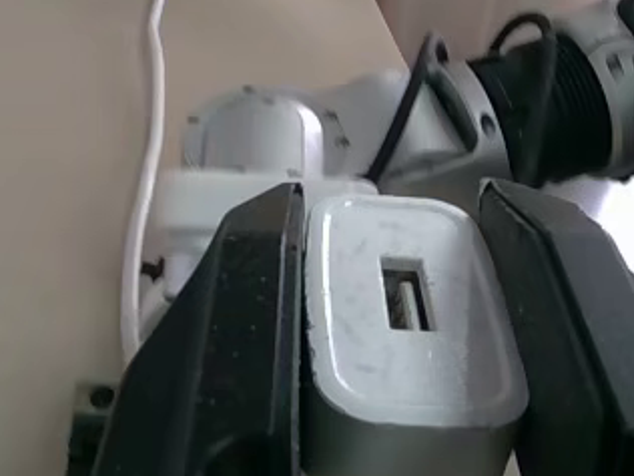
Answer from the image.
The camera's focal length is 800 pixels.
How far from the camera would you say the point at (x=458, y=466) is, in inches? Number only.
3.0
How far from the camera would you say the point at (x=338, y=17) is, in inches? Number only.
23.7
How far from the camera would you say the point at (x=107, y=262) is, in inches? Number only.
13.5
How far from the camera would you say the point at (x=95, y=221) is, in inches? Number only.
14.4
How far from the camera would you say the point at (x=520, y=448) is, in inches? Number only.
3.1
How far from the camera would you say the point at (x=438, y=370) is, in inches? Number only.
3.0
